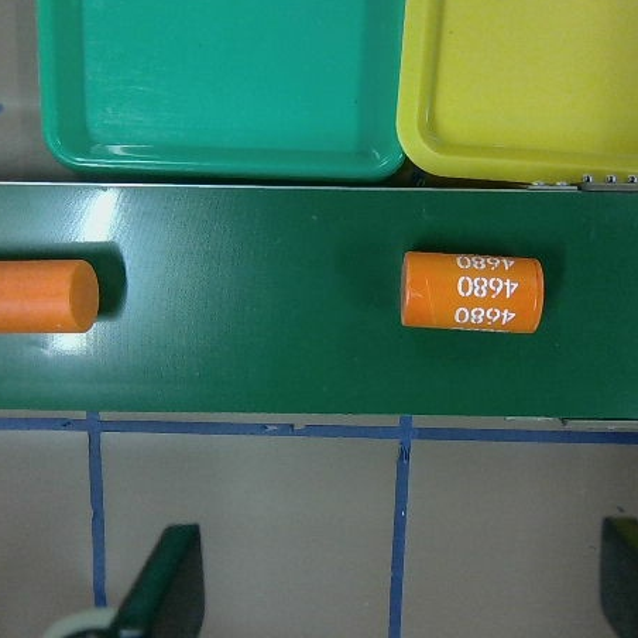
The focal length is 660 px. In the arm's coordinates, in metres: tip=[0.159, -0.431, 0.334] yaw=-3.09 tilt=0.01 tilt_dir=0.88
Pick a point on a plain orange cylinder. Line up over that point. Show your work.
Plain orange cylinder: pixel (43, 295)
Spot straight below the gripper: (372, 337)
Gap right in the image ≈ -0.196 m
Gap up in the image ≈ 0.036 m
Image right, in the arm's axes = (cos(yaw), sin(yaw)) = (cos(-3.09), sin(-3.09)) = (-0.999, -0.052)
Image up, in the arm's axes = (-sin(yaw), cos(yaw)) = (0.052, -0.999)
Move = gap right * image right + gap up * image up = -0.196 * (-0.999, -0.052) + 0.036 * (0.052, -0.999) = (0.198, -0.026) m
Goal = tip + move = (0.159, -0.431) + (0.198, -0.026) = (0.357, -0.457) m
Distance to move = sqrt(0.198^2 + (-0.026)^2) = 0.200 m
Lined up to begin with (within 0.02 m)? 0.200 >= 0.02, so no
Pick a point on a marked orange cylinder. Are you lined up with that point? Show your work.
Marked orange cylinder: pixel (489, 292)
Spot straight below the gripper: (372, 337)
Gap right in the image ≈ 0.069 m
Gap up in the image ≈ 0.031 m
Image right, in the arm's axes = (cos(yaw), sin(yaw)) = (cos(-3.09), sin(-3.09)) = (-0.999, -0.052)
Image up, in the arm's axes = (-sin(yaw), cos(yaw)) = (0.052, -0.999)
Move = gap right * image right + gap up * image up = 0.069 * (-0.999, -0.052) + 0.031 * (0.052, -0.999) = (-0.067, -0.035) m
Goal = tip + move = (0.159, -0.431) + (-0.067, -0.035) = (0.092, -0.466) m
Distance to move = sqrt((-0.067)^2 + (-0.035)^2) = 0.076 m
Lined up (within 0.02 m)? 0.076 >= 0.02, so no
